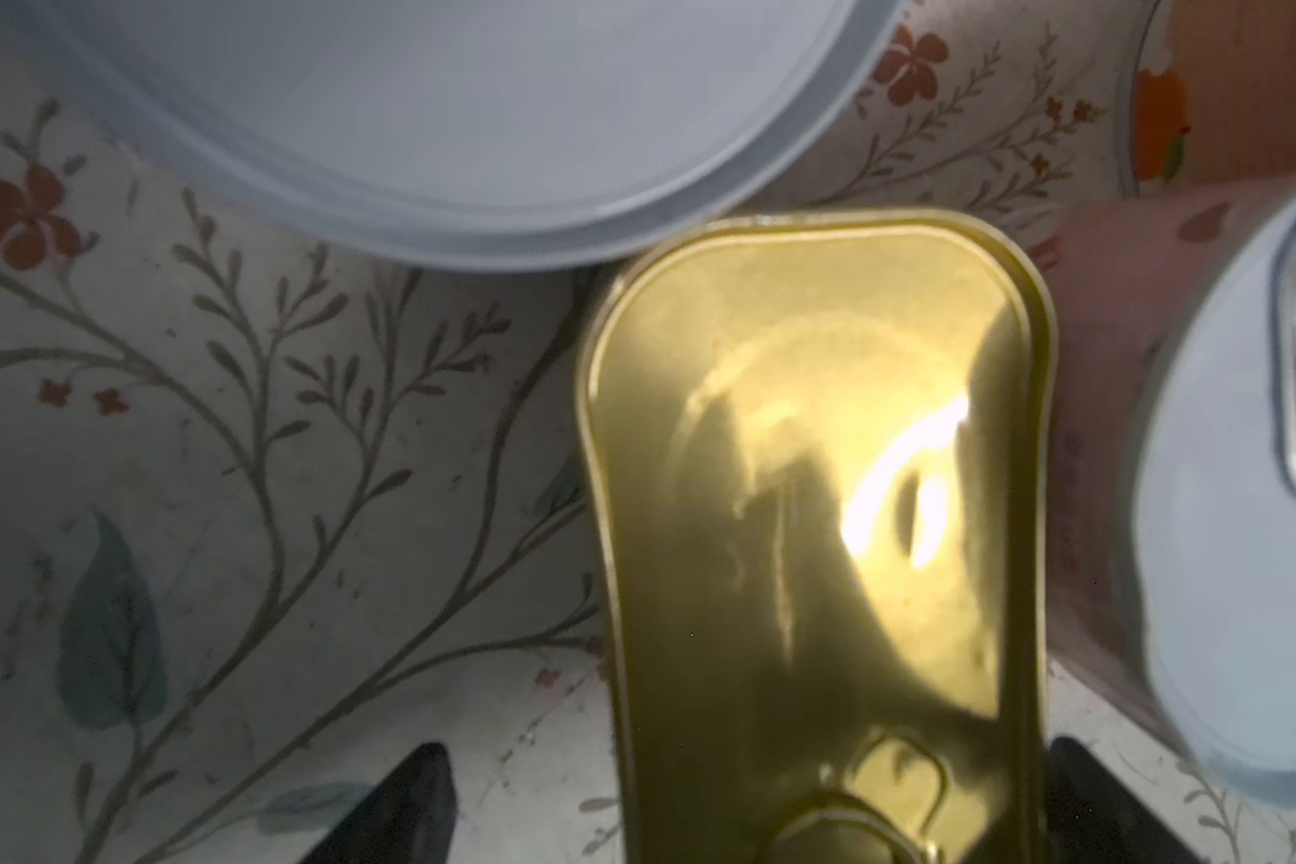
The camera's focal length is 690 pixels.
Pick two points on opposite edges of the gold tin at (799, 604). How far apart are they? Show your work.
Actual span ≈ 5.2 cm
Opposite edges: (608, 604), (1040, 604)
Span in the image = 1040 - 608 = 432 px
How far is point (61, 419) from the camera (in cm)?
9.8
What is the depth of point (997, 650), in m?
0.084
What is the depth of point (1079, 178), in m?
0.135
